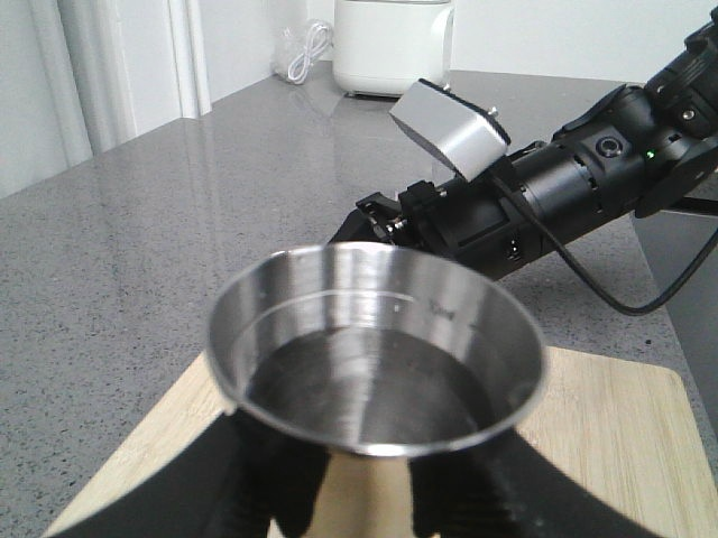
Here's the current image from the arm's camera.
Prompt: Who's closer to the camera, point (692, 399) or point (641, 281)?
A. point (692, 399)
B. point (641, 281)
Response: A.

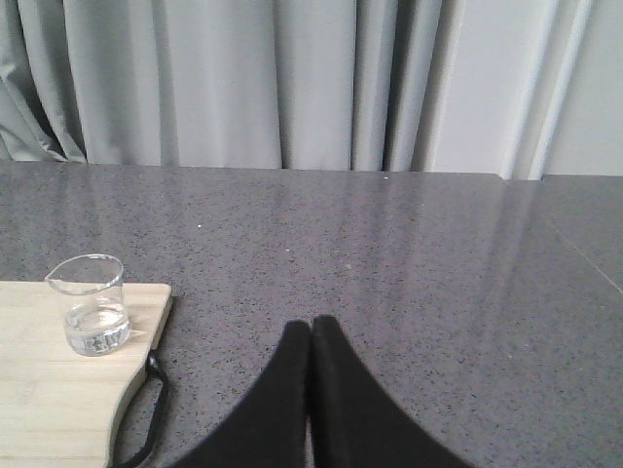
Prompt: Who's closer to the camera, point (53, 63) or point (104, 395)?
A. point (104, 395)
B. point (53, 63)
Response: A.

